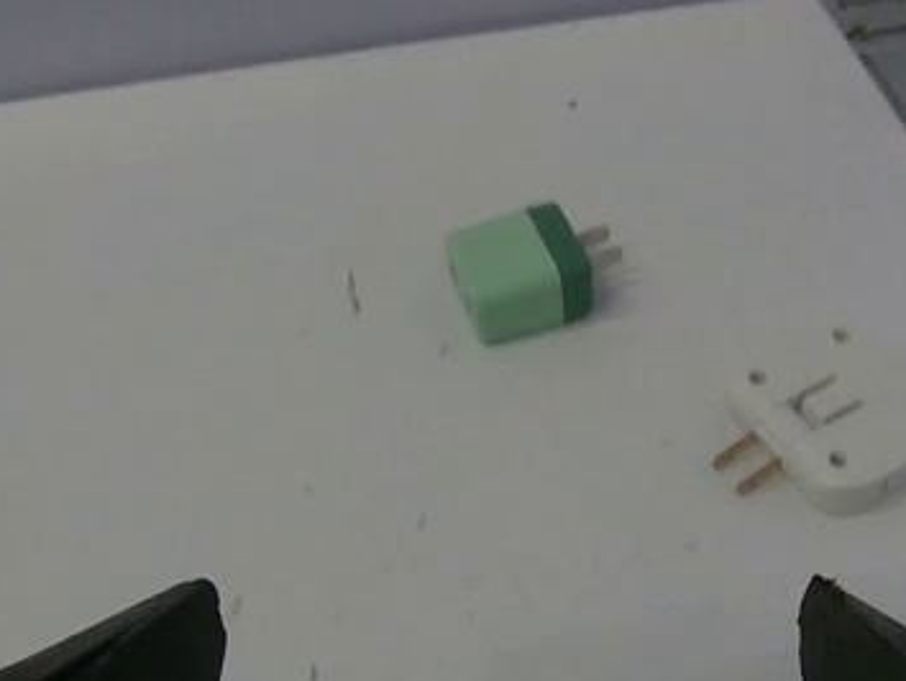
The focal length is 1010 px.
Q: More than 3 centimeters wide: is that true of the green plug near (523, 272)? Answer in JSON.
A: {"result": true}
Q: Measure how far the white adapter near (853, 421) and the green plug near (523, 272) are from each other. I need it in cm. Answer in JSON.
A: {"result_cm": 12.3}
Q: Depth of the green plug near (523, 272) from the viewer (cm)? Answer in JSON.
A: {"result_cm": 35.2}
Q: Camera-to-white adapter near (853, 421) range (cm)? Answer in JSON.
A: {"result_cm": 32.0}
